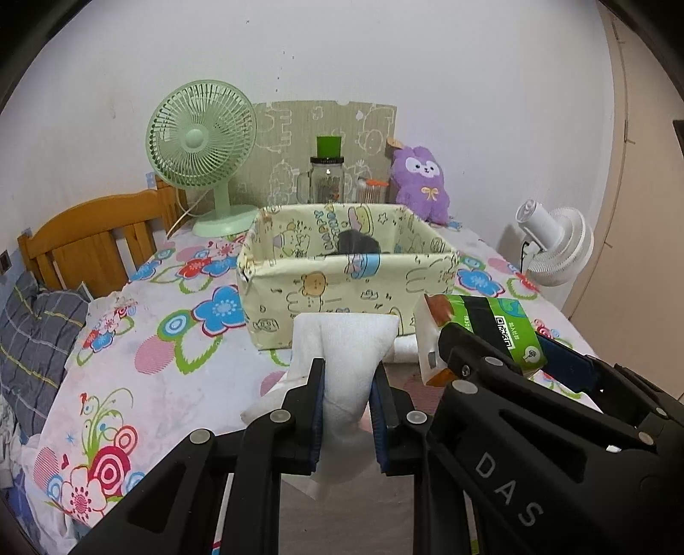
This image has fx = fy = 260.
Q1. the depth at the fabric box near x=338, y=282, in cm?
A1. 20.9

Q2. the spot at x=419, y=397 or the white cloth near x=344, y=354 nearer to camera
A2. white cloth near x=344, y=354

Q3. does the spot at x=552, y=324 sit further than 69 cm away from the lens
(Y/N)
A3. N

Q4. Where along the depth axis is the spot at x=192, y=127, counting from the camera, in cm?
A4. 31.2

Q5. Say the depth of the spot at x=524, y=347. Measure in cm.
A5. 11.9

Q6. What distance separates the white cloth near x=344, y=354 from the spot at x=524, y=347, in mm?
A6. 101

